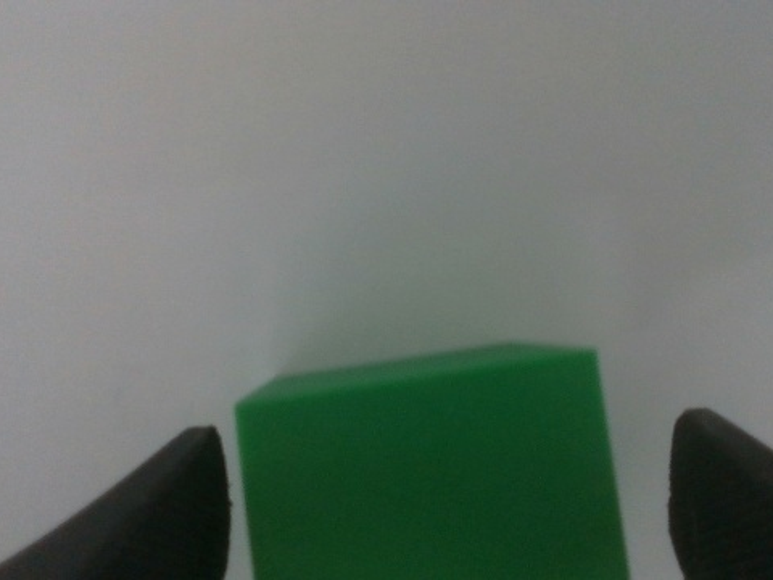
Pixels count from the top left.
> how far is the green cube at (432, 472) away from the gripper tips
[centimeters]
Something like 0.9 centimeters.
